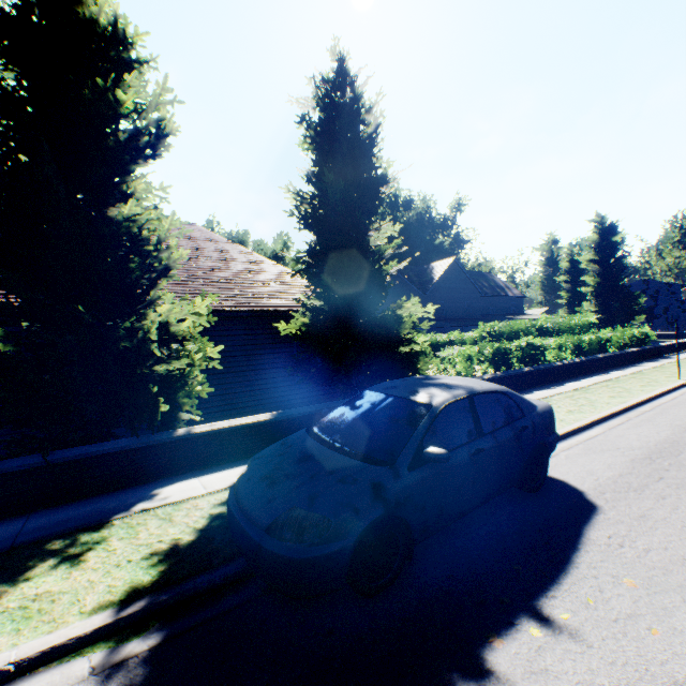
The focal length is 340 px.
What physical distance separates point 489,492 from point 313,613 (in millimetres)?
2471

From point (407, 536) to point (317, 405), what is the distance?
15.6 ft

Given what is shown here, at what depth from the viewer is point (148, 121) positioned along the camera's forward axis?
703 cm

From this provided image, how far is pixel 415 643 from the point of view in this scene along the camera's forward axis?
263 cm

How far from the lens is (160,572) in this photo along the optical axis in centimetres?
348

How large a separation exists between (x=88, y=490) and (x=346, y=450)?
472cm

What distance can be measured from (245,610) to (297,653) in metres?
0.70

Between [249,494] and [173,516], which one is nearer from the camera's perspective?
[249,494]

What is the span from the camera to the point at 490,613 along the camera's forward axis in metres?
2.86

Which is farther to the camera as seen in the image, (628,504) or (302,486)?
(628,504)

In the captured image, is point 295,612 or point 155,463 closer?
point 295,612

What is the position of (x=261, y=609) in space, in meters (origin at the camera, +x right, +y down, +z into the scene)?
(-0.73, 2.39, 3.07)

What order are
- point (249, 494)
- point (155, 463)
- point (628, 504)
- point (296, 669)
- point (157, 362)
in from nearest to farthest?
1. point (296, 669)
2. point (249, 494)
3. point (628, 504)
4. point (155, 463)
5. point (157, 362)

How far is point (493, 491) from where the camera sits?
4.32m

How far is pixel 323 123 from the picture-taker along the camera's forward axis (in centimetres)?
924

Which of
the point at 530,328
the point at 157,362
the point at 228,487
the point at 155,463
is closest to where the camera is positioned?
the point at 228,487

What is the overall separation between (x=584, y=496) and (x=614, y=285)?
47.4 meters

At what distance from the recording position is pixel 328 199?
1034cm

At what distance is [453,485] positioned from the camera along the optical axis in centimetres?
374

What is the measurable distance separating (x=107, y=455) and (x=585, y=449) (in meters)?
8.57

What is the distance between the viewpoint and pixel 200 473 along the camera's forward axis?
620 cm

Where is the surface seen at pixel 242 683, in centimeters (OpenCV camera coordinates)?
(-70, 239, 240)

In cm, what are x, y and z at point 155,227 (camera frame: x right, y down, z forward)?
(-412, -254, 756)
